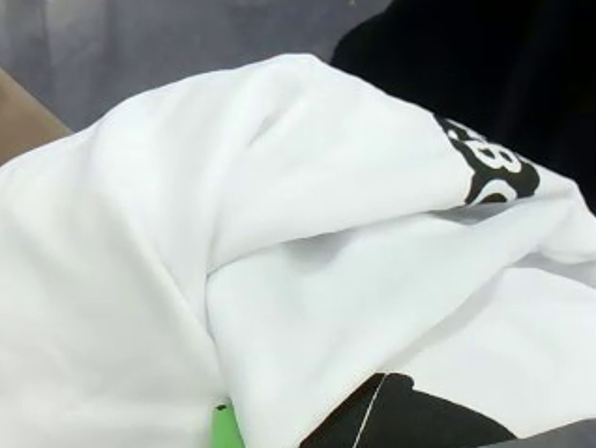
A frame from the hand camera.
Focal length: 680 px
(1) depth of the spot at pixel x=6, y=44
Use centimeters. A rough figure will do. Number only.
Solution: 153
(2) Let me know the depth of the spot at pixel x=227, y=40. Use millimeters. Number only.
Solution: 1685
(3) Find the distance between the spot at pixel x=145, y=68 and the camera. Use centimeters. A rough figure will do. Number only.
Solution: 161
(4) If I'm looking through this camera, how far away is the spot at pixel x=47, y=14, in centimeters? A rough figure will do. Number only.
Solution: 157
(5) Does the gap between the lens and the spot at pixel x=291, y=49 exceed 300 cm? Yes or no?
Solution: no
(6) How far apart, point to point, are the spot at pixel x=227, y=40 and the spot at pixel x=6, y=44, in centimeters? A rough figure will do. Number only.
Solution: 55
